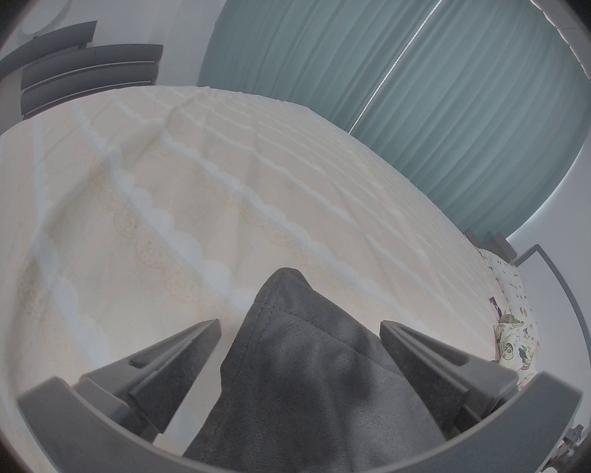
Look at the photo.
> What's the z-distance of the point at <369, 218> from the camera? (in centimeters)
The depth is 24.8 centimeters.
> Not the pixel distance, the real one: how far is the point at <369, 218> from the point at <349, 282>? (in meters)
My estimate is 0.136 meters.
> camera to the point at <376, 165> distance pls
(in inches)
24.2 inches.
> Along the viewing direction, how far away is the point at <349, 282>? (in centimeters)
About 14.7 centimeters.
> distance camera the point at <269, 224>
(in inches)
Estimated at 5.8 inches.
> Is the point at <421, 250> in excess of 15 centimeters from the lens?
yes
